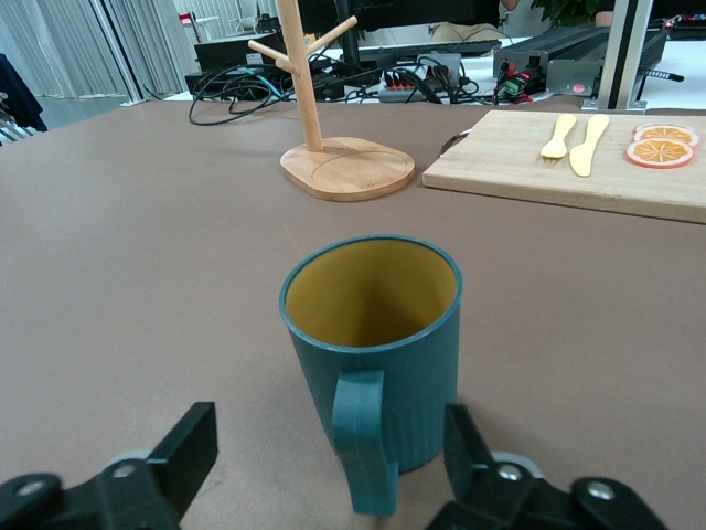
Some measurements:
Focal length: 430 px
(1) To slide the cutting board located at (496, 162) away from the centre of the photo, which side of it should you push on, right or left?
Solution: left
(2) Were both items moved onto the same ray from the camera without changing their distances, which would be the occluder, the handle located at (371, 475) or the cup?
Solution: the handle
